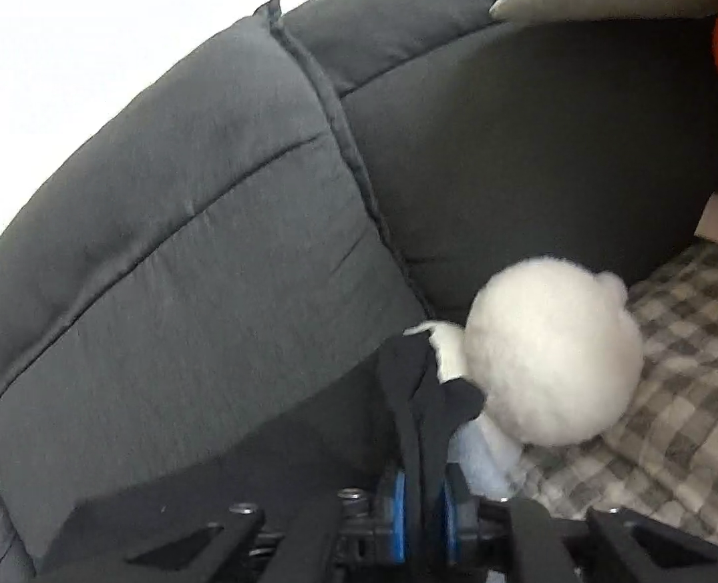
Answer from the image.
Tell me how far into the scene the spot at (485, 302) sits, measured from the camera.
A. 61.5 centimetres
B. 27.4 centimetres
C. 92.1 centimetres
D. 41.1 centimetres
B. 27.4 centimetres
What depth does the camera see the spot at (401, 481) at?
A. 16.2 centimetres
B. 11.0 centimetres
C. 23.9 centimetres
D. 7.5 centimetres
B. 11.0 centimetres
Is the spot at (257, 335) at less than 48 centimetres from the camera?
A. No
B. Yes
B. Yes
Straight-line distance, the spot at (485, 302) to the spot at (43, 479)?
A. 45.8 centimetres
B. 30.8 centimetres
A. 45.8 centimetres
Is the spot at (43, 479) at a shallower depth than the spot at (710, 513)?
A. No
B. Yes
A. No
What's the 3D distance the spot at (401, 481) to the spot at (196, 22)?
A. 133.1 centimetres
B. 30.4 centimetres
C. 278.7 centimetres
D. 63.6 centimetres
D. 63.6 centimetres
I'd like the distance from the camera to the spot at (196, 22).
A. 55.3 centimetres
B. 29.6 centimetres
A. 55.3 centimetres
Tell me the distance from the viewpoint to the spot at (119, 331).
A. 28.4 centimetres
B. 40.3 centimetres
C. 20.0 centimetres
D. 57.2 centimetres
B. 40.3 centimetres
